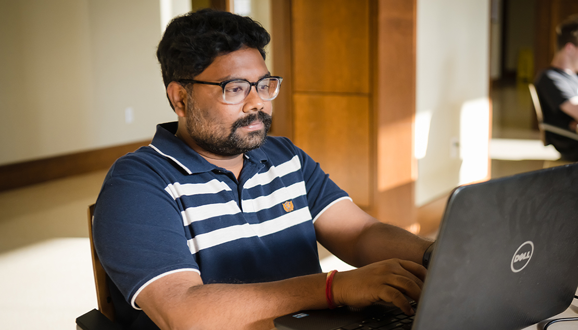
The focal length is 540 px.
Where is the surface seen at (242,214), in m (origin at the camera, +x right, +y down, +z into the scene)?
(-0.11, 0.11, 1.26)

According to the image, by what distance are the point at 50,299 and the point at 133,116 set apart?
3.45 meters

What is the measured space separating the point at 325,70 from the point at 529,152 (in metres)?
3.55

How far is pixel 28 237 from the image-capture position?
3762mm

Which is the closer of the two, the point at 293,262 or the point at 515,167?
the point at 293,262

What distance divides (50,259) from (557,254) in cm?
316

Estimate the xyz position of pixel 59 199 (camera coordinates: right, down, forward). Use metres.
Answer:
(-2.01, 0.30, 4.74)

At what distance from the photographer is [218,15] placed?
127 cm

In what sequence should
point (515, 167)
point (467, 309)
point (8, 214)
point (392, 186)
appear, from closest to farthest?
point (467, 309), point (392, 186), point (8, 214), point (515, 167)

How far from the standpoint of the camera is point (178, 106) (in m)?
1.32

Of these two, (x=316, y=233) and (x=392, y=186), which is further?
(x=392, y=186)

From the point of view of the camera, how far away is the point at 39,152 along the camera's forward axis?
207 inches

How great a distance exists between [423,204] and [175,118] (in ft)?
10.9

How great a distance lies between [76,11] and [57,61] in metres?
0.54

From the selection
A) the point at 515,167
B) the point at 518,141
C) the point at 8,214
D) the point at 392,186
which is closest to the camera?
the point at 392,186

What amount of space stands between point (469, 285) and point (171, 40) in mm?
871

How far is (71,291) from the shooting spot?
2855 mm

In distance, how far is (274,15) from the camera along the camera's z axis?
11.9 ft

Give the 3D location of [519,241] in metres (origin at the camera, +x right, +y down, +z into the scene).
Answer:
(0.32, 0.11, 0.76)

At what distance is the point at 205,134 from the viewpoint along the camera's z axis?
50.4 inches

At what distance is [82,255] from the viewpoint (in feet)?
11.1

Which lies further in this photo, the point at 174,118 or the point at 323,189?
the point at 174,118

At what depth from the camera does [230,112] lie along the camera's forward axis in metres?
1.26
